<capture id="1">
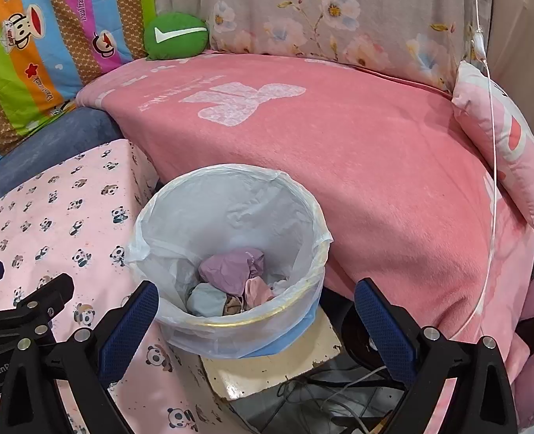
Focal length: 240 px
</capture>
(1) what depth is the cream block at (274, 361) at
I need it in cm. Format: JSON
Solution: {"value_cm": 39.7}
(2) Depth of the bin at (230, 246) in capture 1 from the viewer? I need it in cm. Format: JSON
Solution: {"value_cm": 45.9}
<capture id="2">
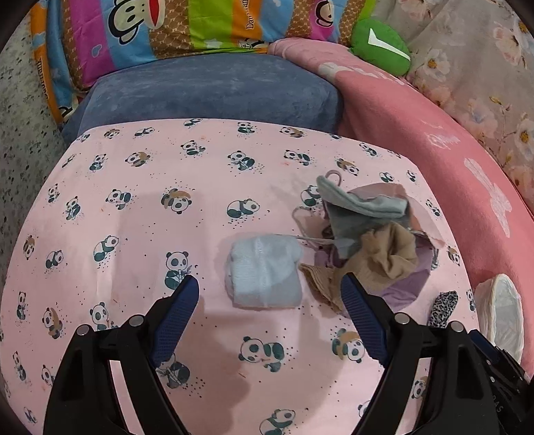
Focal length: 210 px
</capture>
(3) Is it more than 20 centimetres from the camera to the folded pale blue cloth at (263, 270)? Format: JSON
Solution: {"value": false}
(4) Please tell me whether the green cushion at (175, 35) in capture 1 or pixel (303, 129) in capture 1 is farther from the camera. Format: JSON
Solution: {"value": "green cushion at (175, 35) in capture 1"}
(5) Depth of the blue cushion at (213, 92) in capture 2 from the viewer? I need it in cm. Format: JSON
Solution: {"value_cm": 39.5}
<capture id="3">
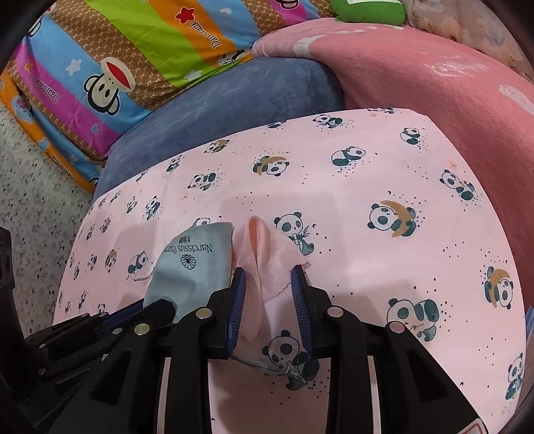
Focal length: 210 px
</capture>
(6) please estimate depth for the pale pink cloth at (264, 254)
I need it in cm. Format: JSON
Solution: {"value_cm": 13.2}
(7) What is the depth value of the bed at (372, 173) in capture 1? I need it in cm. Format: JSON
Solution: {"value_cm": 32.2}
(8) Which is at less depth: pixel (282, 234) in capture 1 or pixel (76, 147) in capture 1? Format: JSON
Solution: {"value": "pixel (282, 234) in capture 1"}
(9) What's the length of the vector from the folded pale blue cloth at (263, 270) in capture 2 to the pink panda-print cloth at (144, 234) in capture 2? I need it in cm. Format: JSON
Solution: {"value_cm": 12.5}
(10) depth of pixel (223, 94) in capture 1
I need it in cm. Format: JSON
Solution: {"value_cm": 52.5}
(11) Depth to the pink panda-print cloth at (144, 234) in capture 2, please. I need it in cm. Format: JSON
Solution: {"value_cm": 18.1}
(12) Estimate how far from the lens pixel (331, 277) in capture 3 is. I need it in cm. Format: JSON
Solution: {"value_cm": 11.7}
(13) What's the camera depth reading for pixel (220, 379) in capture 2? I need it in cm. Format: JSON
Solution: {"value_cm": 12.3}
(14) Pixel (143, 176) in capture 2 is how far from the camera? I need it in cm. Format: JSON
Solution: {"value_cm": 22.2}
